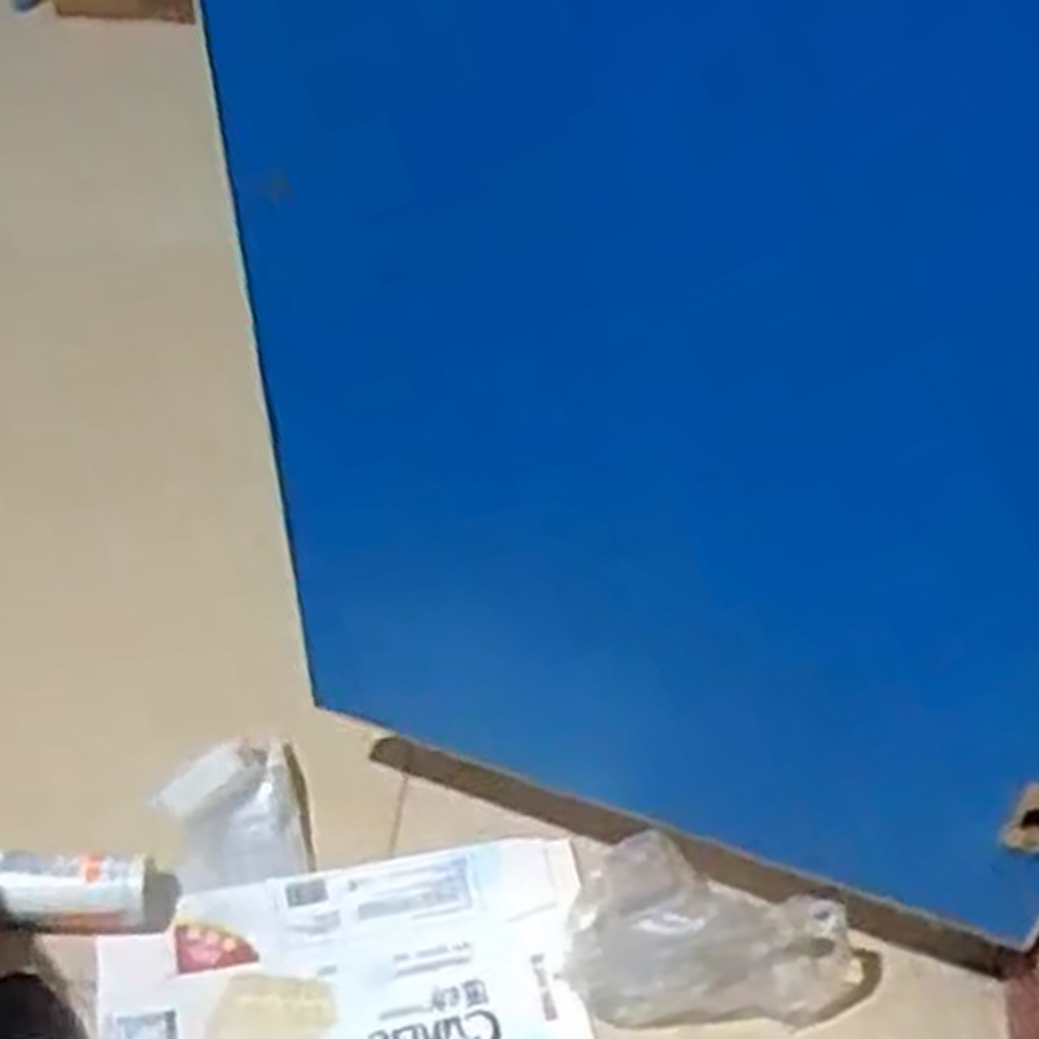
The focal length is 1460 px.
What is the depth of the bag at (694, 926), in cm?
95.7
